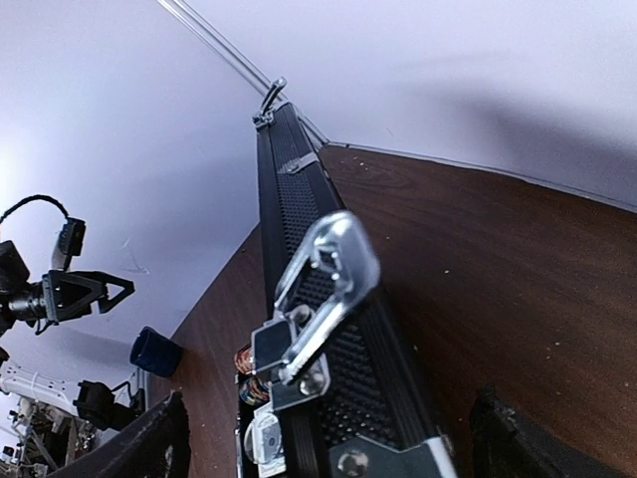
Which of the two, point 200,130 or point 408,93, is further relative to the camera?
point 200,130

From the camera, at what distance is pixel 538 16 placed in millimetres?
166

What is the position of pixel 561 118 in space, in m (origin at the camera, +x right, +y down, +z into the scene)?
(0.204, -0.102, 0.227)

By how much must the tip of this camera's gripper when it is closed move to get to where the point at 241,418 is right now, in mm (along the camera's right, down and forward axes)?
(-101, 165, 269)

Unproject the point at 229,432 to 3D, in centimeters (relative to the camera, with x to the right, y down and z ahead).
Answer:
(-13.3, 27.6, 40.9)

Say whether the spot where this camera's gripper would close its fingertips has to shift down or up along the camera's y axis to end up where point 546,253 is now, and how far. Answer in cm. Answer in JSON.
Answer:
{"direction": "up", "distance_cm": 3.9}

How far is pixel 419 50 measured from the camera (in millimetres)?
297

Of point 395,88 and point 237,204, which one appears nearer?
point 395,88

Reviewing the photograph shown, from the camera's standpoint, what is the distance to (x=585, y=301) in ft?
0.703

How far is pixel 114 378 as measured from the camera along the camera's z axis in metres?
0.719

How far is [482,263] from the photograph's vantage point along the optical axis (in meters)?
0.312

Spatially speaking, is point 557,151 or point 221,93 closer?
point 557,151

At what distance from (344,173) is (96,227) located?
21.60 inches

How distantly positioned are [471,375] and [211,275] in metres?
0.662

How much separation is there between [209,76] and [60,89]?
1.110 feet

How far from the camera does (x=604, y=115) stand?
185 millimetres

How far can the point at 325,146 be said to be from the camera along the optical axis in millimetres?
752

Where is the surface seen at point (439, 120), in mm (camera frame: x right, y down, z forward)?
(144, -143, 385)

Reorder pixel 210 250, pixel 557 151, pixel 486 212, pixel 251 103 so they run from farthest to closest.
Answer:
pixel 210 250, pixel 251 103, pixel 486 212, pixel 557 151

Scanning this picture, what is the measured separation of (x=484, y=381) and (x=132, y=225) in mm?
716

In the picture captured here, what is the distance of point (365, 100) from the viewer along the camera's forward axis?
0.475m

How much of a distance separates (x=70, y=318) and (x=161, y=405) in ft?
1.259

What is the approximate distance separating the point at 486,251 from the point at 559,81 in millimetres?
181

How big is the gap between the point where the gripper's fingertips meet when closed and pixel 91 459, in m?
0.067

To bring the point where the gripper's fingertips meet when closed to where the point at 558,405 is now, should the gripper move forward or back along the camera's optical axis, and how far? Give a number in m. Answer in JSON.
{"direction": "forward", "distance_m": 0.094}

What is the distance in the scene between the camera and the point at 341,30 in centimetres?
35.5

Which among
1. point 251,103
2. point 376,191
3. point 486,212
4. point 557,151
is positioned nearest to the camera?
point 557,151
